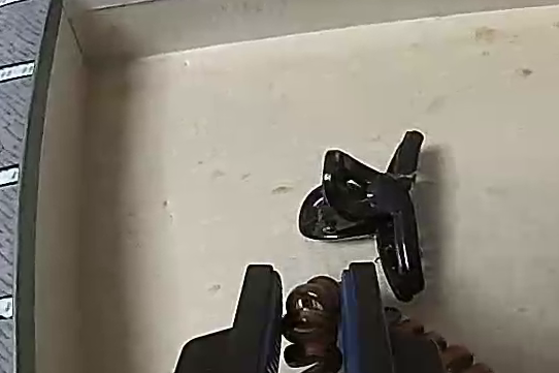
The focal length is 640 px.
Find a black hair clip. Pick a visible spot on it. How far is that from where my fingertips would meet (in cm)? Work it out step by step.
Where the fingertips would meet: pixel (313, 286), depth ≈ 13.1 cm
Black hair clip: pixel (356, 204), depth ≈ 14.5 cm
Forward = object depth - fingertip depth = 14.5 - 13.1 = 1.4 cm
Right of the fingertips ≈ 1.0 cm
Down from the fingertips ≈ -1.6 cm
Straight-line distance = √(forward² + right² + down²) = √(1.4² + 1.0² + (-1.6)²) = 2.3 cm
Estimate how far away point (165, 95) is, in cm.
18.3
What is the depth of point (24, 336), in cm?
10.8
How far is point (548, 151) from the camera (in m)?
0.17
